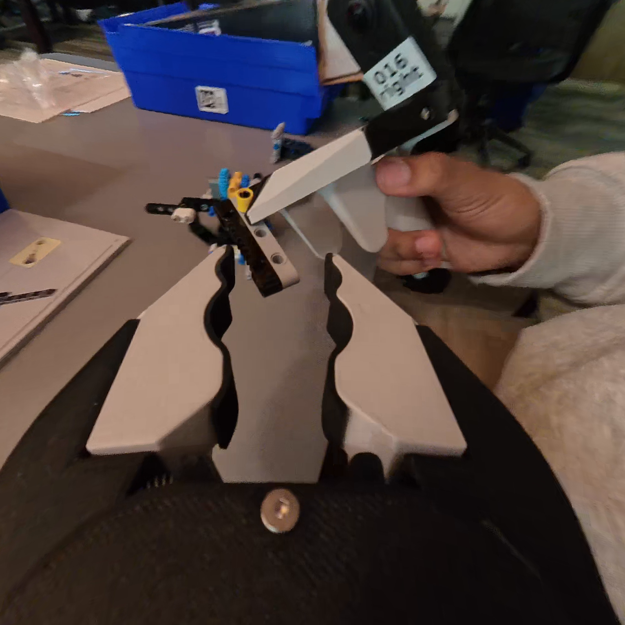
Input: What's the camera's distance to the open instruction booklet near (1, 297)? Use a full sentence.
Output: Along the camera's viewing axis, the open instruction booklet near (1, 297) is 0.21m out.
Input: Which of these two is further from the camera: the grey table near (98, 166), the beam near (270, 248)? Use a full sentence.
Output: Between the grey table near (98, 166) and the beam near (270, 248), the one lying at greater depth is the grey table.
Input: distance from the blue bin near (217, 72) to pixel (138, 79)? Use a full sentence.
Output: The actual distance between the blue bin near (217, 72) and pixel (138, 79) is close to 0.13m.
Input: Need depth of pixel (226, 242) from the camera. Use a full sentence.
Output: Pixel (226, 242) has a depth from the camera of 0.26m.
Input: Tell me the distance from the camera to pixel (28, 387). Use a full sentence.
Output: The distance from the camera to pixel (28, 387) comes out to 0.18m.
Input: Range to the blue bin near (217, 72)? Use a full sentence.
Output: The blue bin near (217, 72) appears at a camera distance of 0.38m.
Input: Is pixel (138, 79) set back farther from the camera than pixel (111, 283)?
Output: Yep
